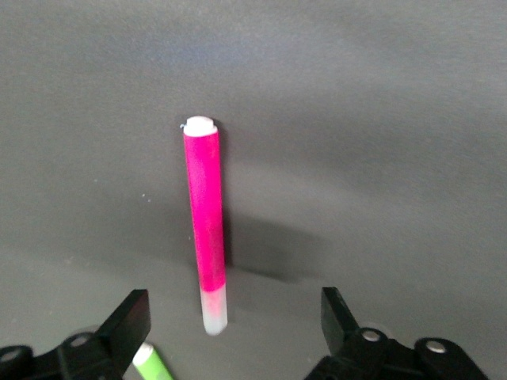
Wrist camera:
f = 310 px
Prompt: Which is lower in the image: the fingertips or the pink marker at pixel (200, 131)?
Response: The fingertips.

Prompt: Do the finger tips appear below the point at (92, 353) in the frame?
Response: No.

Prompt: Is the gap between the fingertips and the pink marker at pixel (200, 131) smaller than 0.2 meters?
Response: Yes.

